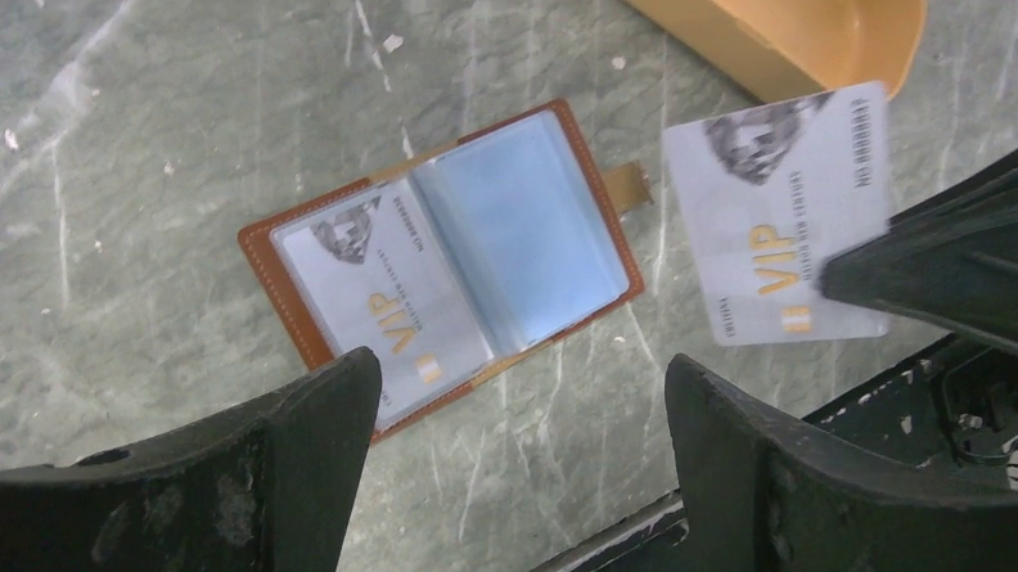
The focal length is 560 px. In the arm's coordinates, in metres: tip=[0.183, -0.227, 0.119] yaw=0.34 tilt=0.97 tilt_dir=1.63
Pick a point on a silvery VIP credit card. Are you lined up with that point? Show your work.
Silvery VIP credit card: at (361, 252)
Spot straight below the gripper: (443, 340)
Gap right in the picture ≈ -0.034 m
Gap up in the picture ≈ 0.038 m
Picture right, in the arm's axes = (cos(yaw), sin(yaw)) = (cos(0.34), sin(0.34)) = (0.943, 0.333)
Picture up, in the arm's axes = (-sin(yaw), cos(yaw)) = (-0.333, 0.943)
Move = gap right × picture right + gap up × picture up = -0.034 × (0.943, 0.333) + 0.038 × (-0.333, 0.943) = (-0.045, 0.025) m
Goal = tip + move = (0.183, -0.227) + (-0.045, 0.025) = (0.138, -0.202) m
Length of the move = √((-0.045)² + 0.025²) = 0.051 m
Lined up (within 0.02 m)? 0.051 ≥ 0.02, so no
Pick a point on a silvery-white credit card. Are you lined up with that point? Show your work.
Silvery-white credit card: at (782, 163)
Spot straight below the gripper: (443, 340)
Gap right in the picture ≈ 0.063 m
Gap up in the picture ≈ 0.053 m
Picture right, in the arm's axes = (cos(yaw), sin(yaw)) = (cos(0.34), sin(0.34)) = (0.943, 0.333)
Picture up, in the arm's axes = (-sin(yaw), cos(yaw)) = (-0.333, 0.943)
Move = gap right × picture right + gap up × picture up = 0.063 × (0.943, 0.333) + 0.053 × (-0.333, 0.943) = (0.042, 0.071) m
Goal = tip + move = (0.183, -0.227) + (0.042, 0.071) = (0.225, -0.156) m
Length of the move = √(0.042² + 0.071²) = 0.082 m
Lined up (within 0.02 m)? 0.082 ≥ 0.02, so no
